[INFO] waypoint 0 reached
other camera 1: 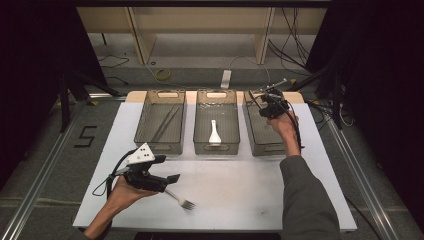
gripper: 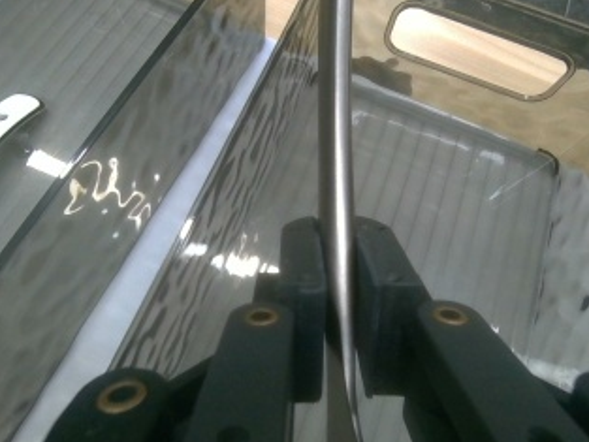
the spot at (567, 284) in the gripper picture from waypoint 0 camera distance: 181 mm
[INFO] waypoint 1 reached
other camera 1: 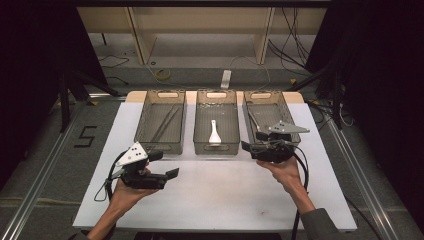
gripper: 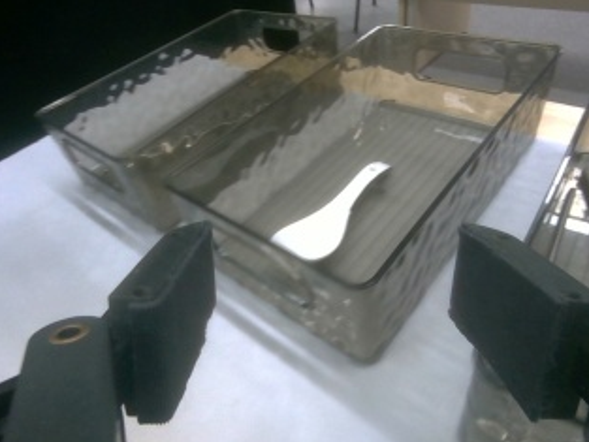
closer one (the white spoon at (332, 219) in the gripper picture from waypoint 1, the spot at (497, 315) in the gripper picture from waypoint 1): the spot at (497, 315) in the gripper picture from waypoint 1
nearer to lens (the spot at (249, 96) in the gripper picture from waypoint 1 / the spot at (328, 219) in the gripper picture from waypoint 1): the spot at (328, 219) in the gripper picture from waypoint 1
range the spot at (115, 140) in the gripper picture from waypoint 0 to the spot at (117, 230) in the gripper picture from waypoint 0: 45 mm
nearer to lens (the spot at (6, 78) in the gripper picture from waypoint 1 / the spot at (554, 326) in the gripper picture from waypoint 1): the spot at (554, 326) in the gripper picture from waypoint 1
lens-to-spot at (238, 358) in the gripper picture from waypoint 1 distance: 245 mm
